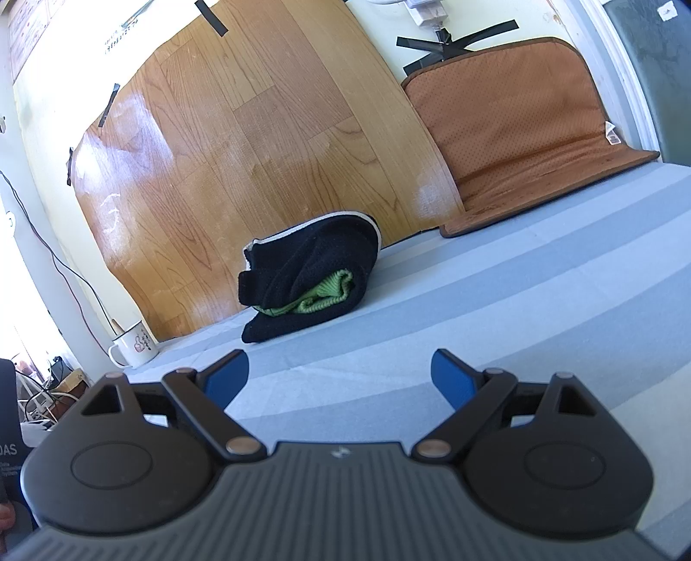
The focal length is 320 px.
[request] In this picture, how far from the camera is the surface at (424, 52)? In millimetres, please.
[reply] 400 millimetres
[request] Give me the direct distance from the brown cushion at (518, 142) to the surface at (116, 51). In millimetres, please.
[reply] 825 millimetres
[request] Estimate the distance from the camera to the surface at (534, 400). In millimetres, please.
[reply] 76 millimetres
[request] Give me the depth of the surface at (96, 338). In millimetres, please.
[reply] 695 millimetres
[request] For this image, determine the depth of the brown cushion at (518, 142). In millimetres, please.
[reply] 401 millimetres
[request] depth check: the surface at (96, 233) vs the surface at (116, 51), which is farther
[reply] The surface at (96, 233)
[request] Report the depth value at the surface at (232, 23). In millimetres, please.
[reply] 410 millimetres
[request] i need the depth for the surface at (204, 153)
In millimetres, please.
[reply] 519 millimetres
